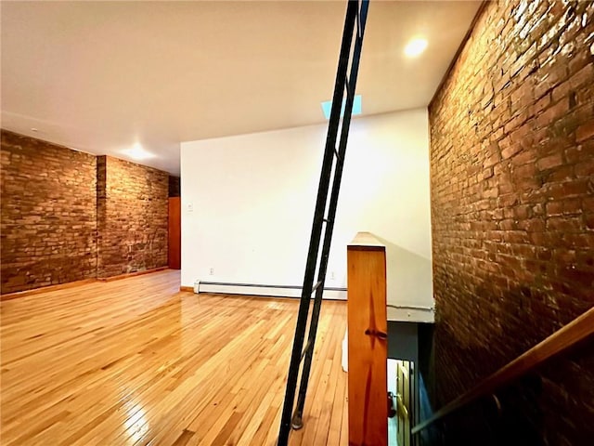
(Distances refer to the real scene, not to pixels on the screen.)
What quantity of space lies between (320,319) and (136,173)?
18.2 feet

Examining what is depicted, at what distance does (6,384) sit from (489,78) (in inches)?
153

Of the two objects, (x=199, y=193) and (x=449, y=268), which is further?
(x=199, y=193)

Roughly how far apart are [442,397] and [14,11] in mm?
4770

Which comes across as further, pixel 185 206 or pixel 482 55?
pixel 185 206

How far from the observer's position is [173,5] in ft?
5.51

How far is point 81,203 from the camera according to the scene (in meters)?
4.94

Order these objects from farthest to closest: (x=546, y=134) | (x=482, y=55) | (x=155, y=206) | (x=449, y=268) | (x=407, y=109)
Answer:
(x=155, y=206) > (x=407, y=109) > (x=449, y=268) > (x=482, y=55) > (x=546, y=134)

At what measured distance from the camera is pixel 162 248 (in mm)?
6758

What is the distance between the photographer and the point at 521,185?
141 cm

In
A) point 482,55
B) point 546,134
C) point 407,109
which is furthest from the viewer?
point 407,109

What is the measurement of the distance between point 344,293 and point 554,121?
9.39ft

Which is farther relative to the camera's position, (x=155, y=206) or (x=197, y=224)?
(x=155, y=206)

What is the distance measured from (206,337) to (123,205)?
4.59 metres

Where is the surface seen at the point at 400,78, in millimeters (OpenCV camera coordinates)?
(1065, -1485, 2594)

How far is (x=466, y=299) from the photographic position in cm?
219

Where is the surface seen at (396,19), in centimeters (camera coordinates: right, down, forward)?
(72, -147, 182)

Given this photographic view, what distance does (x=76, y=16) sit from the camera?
69.1 inches

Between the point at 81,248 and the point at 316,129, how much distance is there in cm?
503

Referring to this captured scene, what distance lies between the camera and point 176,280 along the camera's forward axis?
5324mm

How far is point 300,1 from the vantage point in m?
1.66

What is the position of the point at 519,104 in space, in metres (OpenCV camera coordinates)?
(1.24, -0.66, 1.40)

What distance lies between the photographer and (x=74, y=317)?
3051mm
